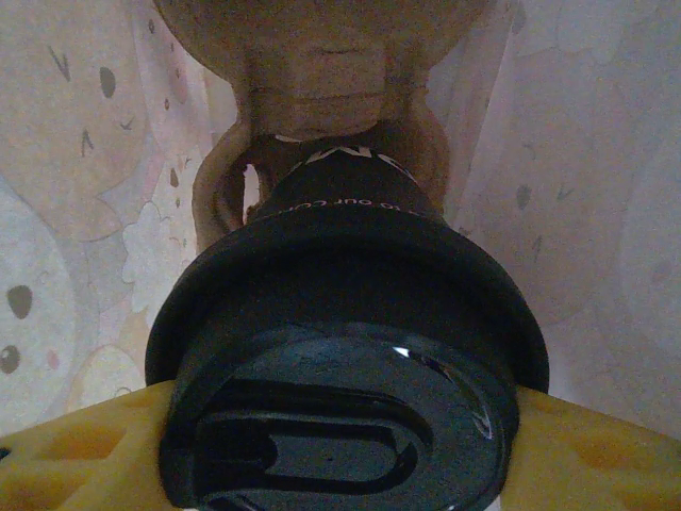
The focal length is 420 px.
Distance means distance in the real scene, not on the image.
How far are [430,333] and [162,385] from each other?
5.7 centimetres

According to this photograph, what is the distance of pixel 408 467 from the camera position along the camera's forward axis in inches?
3.08

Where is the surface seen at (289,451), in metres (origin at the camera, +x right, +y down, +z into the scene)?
(-0.009, 0.035, 0.075)

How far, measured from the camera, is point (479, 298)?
7.9 cm

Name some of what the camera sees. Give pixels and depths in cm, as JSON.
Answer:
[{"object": "takeout coffee", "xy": [341, 319], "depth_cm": 6.2}]

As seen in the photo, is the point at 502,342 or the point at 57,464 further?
the point at 502,342

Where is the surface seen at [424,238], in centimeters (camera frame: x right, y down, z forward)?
(1.5, -0.3, 7.5)

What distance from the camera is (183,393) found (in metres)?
0.067

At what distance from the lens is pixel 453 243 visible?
0.076m

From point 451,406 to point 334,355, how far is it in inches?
0.88

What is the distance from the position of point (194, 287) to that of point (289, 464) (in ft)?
0.122

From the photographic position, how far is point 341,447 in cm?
7.4

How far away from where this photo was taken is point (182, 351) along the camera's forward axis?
0.279ft

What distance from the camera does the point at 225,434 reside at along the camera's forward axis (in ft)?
0.234

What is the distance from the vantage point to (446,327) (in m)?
0.066

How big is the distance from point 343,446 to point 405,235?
3.9 cm

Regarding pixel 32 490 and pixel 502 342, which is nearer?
pixel 32 490
